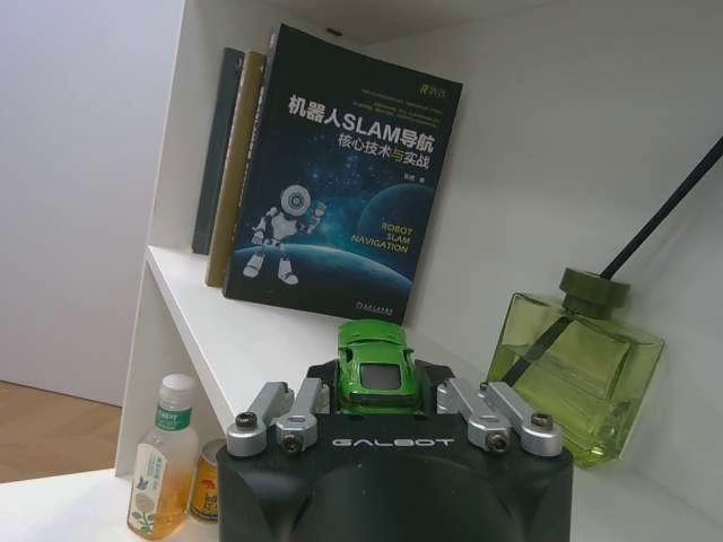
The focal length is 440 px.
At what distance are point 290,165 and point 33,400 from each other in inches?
79.17

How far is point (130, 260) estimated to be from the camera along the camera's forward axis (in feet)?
6.009

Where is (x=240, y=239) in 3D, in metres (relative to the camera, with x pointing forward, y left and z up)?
(0.423, 0.111, 0.032)

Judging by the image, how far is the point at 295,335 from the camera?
0.382 meters

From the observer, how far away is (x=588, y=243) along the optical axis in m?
0.328

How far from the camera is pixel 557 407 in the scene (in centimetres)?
29.4

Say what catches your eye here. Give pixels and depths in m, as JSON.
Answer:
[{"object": "dark book", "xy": [339, 180], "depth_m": 0.436}, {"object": "green reed diffuser", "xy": [574, 374], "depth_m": 0.285}, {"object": "green toy car", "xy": [375, 364], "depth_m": 0.207}]

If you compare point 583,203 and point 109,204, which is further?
point 109,204

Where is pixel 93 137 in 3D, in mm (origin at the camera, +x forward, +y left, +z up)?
(1676, 1006, 522)

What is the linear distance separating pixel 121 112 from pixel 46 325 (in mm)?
931

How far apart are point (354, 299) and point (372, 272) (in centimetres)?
3.4

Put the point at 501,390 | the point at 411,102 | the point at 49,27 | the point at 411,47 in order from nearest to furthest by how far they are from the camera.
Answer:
the point at 501,390 < the point at 411,102 < the point at 411,47 < the point at 49,27

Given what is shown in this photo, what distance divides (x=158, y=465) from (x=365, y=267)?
13.70 inches

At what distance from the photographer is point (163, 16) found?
1.614 meters

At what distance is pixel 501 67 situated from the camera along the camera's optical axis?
0.409m

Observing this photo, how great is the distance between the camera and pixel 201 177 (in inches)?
22.51

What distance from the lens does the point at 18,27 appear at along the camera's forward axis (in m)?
1.553

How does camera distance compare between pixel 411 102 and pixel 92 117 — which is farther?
pixel 92 117
